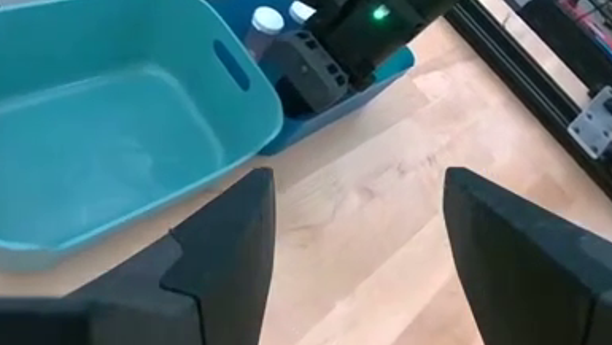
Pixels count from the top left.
Distance from the fingertips to the white cap seen at (267, 19): 13 inches.
From the fingertips, the distance to the teal bin seen at (83, 104) comes to 13 inches.
For the fingertips to be even with the blue bin seen at (236, 5), the arm must advance 14 inches.
Relative to the jaws, the side-to-side position of the blue bin seen at (236, 5) is 3 inches to the left.
